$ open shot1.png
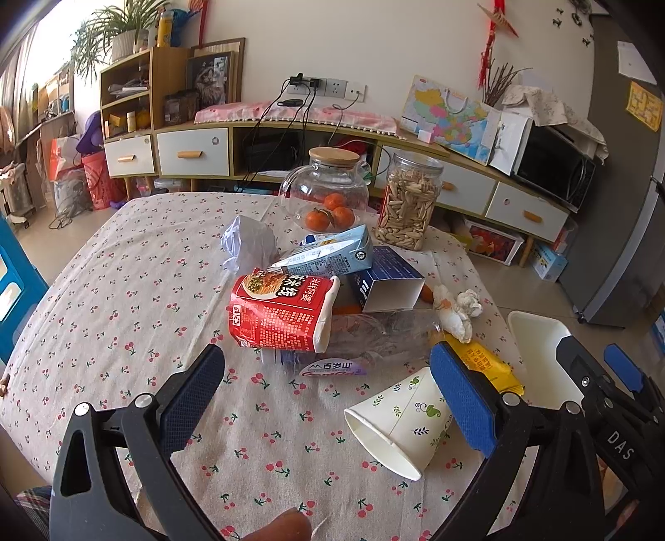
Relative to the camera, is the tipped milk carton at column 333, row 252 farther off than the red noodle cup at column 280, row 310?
yes
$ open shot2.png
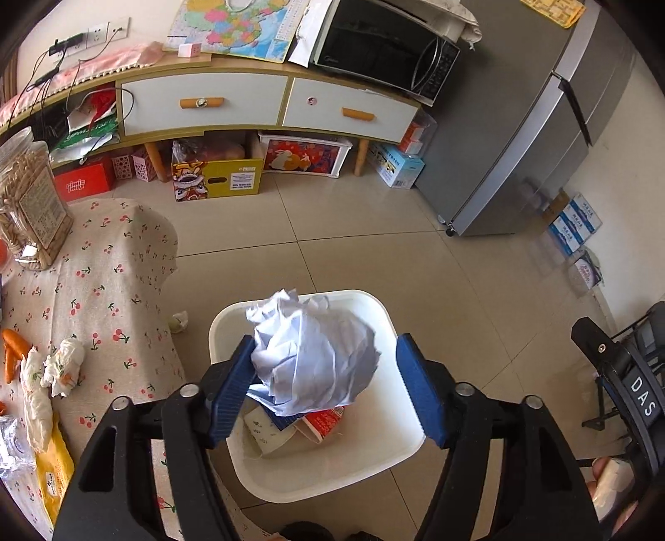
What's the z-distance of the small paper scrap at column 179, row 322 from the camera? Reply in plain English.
Seen from the camera, the small paper scrap at column 179, row 322 lies at a depth of 0.461 m.
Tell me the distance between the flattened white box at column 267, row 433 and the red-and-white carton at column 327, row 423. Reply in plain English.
Measured in 3D, the distance from the flattened white box at column 267, row 433 to the red-and-white carton at column 327, row 423 is 0.105 m.
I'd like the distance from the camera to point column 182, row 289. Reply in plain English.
The range from the camera to point column 182, row 289 is 0.537 m.
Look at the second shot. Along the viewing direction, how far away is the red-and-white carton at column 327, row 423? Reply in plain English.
The red-and-white carton at column 327, row 423 lies at roughly 0.384 m from the camera.
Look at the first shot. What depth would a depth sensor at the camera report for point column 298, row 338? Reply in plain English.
From the lens, point column 298, row 338 is about 0.175 m away.
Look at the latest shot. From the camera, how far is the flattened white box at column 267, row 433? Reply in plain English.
The z-distance from the camera to the flattened white box at column 267, row 433 is 0.366 m.
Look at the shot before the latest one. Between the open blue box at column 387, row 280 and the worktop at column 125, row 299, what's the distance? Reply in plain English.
From the open blue box at column 387, row 280 to the worktop at column 125, row 299 it is 0.333 m.
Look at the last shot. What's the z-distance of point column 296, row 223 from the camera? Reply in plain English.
The depth of point column 296, row 223 is 0.761 m.
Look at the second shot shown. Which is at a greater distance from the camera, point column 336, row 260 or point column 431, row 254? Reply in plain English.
Of the two, point column 336, row 260 and point column 431, row 254, the farther is point column 431, row 254.
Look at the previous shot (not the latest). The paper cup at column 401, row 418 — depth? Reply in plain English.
The depth of the paper cup at column 401, row 418 is 0.163 m.
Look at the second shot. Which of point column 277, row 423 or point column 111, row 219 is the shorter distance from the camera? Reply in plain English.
In the comparison between point column 277, row 423 and point column 111, row 219, the closer to the camera is point column 111, row 219.
